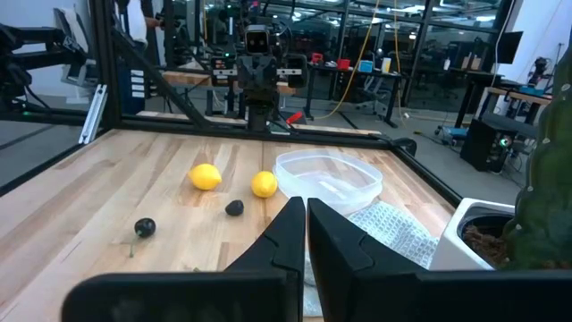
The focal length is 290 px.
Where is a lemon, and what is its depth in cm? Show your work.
Position in the image: (203, 174)
Edge pixels: (198, 165), (213, 188)
Apparent size = sqrt((213 - 198)**2 + (188 - 165)**2) = 27 px
True size ~ 4.5 cm
Depth = focal length * true size / apparent size = 290 * 4.5 / 27 = 48.3 cm
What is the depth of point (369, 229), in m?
0.357
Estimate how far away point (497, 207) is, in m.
0.230
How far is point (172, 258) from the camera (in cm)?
33.8
